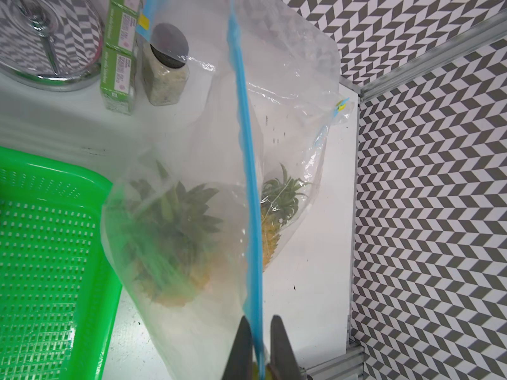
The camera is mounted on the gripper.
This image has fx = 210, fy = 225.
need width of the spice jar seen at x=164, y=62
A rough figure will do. about 6 cm
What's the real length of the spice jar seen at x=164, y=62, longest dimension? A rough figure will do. about 11 cm
